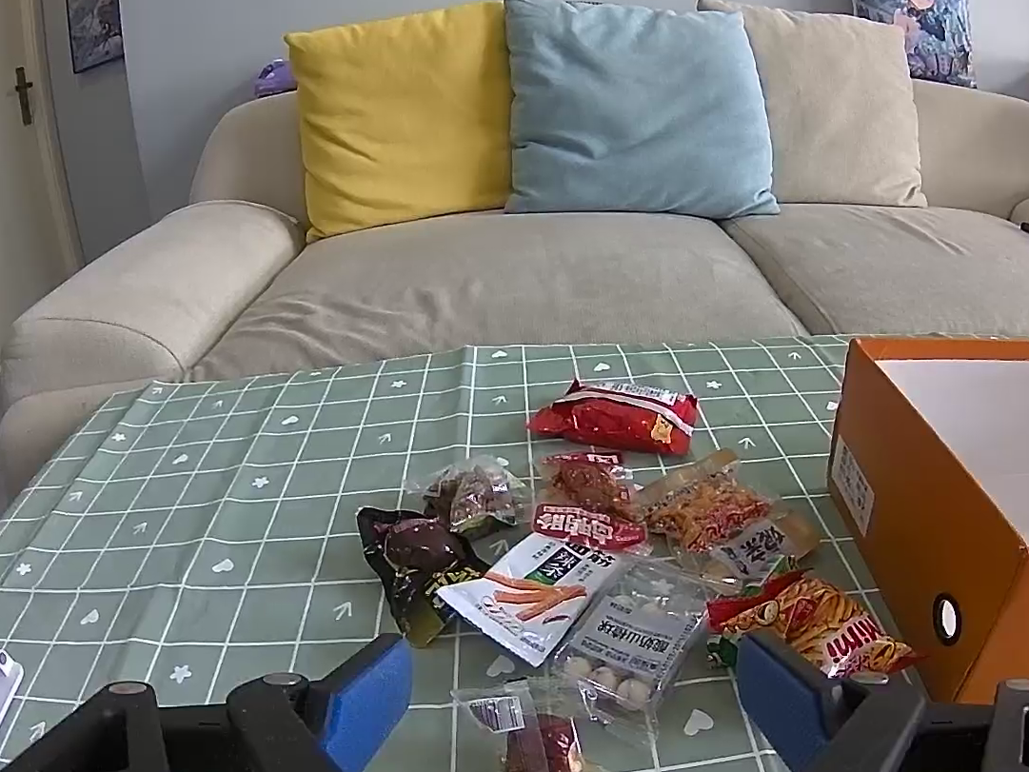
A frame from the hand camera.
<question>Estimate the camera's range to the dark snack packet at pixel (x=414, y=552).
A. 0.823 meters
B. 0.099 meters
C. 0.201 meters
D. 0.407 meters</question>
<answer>D. 0.407 meters</answer>
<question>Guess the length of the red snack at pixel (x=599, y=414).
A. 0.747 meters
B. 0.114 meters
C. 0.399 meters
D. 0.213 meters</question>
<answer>B. 0.114 meters</answer>
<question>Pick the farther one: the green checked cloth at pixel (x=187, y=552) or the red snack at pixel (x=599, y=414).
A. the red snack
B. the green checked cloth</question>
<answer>A. the red snack</answer>
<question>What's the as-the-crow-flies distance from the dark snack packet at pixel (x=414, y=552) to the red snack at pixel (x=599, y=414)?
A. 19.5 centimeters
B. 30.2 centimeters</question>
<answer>A. 19.5 centimeters</answer>
